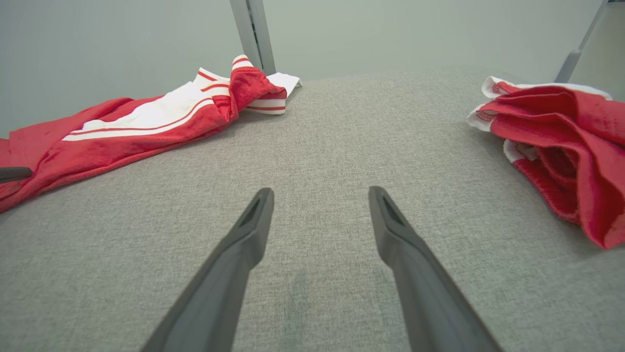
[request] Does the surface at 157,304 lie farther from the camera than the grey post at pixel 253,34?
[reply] Nope.
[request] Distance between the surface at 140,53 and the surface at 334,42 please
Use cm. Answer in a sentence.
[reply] A string stretched from the surface at 140,53 to the surface at 334,42 would measure 51.5 centimeters.
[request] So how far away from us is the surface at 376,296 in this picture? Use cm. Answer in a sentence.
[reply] From where the picture was taken, the surface at 376,296 is about 13.3 centimeters away.
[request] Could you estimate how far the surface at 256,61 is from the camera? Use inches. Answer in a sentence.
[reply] Along the camera's viewing axis, the surface at 256,61 is 26.1 inches out.
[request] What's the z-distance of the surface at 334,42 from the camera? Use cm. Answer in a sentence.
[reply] The z-distance from the camera to the surface at 334,42 is 65.2 centimeters.
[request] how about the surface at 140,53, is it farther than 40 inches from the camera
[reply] Nope.
